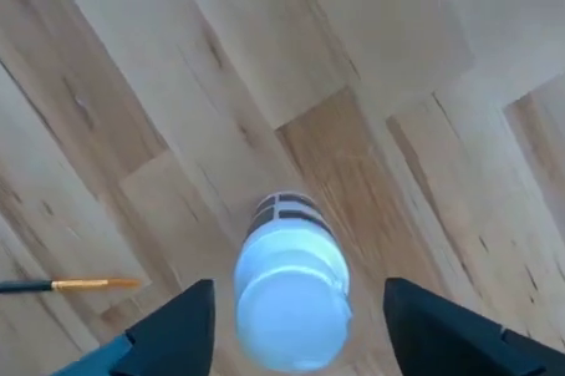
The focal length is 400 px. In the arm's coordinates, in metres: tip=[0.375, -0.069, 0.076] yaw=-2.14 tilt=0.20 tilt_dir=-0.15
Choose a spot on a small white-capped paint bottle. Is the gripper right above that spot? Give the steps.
Small white-capped paint bottle: at (291, 293)
Spot straight below the gripper: (308, 292)
Offset right in the picture ≈ -0.004 m
Offset up in the picture ≈ 0.005 m
Picture right, in the arm's axes = (cos(yaw), sin(yaw)) = (cos(-2.14), sin(-2.14)) = (-0.539, -0.842)
Picture up, in the arm's axes = (-sin(yaw), cos(yaw)) = (0.842, -0.539)
Move = offset right × picture right + offset up × picture up = -0.004 × (-0.539, -0.842) + 0.005 × (0.842, -0.539) = (0.006, 0.001) m
Goal = tip + move = (0.375, -0.069) + (0.006, 0.001) = (0.381, -0.068) m
Distance to move = √(0.006² + 0.001²) = 0.006 m
Lined up (within 0.02 m)? 0.006 < 0.02, so yes
